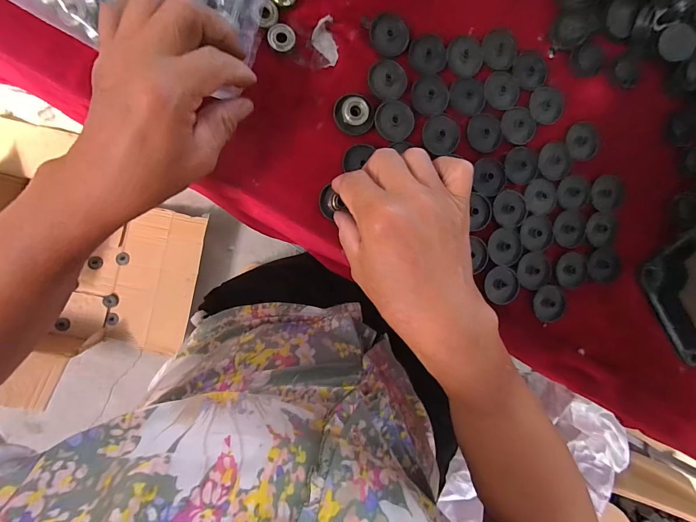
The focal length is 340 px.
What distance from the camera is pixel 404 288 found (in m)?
0.202

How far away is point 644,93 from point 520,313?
246 mm

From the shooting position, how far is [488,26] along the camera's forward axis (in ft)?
1.000

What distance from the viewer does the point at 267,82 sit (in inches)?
10.71

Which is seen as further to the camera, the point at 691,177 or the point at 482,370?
the point at 691,177

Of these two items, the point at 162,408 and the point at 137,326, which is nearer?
the point at 162,408

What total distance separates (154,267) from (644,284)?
3.078ft

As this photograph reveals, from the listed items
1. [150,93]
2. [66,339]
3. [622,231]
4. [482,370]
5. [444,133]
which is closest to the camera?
[150,93]

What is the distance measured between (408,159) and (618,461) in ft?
2.449

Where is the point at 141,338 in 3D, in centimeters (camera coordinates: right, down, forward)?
(-51.4, 19.4, 85.5)

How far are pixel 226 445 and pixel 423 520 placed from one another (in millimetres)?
137

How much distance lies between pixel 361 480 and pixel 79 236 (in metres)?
0.229

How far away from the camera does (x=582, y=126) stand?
0.315 metres

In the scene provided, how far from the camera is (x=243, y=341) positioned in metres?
0.351

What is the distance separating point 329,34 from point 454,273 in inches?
8.78

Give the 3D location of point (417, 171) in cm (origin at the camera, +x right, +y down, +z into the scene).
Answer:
(4.6, -5.9, 22.7)

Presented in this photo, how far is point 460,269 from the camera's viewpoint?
0.215 meters

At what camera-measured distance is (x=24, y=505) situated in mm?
173

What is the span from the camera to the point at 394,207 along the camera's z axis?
7.97 inches

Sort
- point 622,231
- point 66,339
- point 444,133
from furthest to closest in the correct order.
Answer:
point 66,339
point 622,231
point 444,133

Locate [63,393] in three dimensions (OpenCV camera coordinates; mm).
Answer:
(-686, 320, 830)

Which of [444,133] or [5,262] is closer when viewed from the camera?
[5,262]

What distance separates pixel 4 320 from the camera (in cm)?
21.3
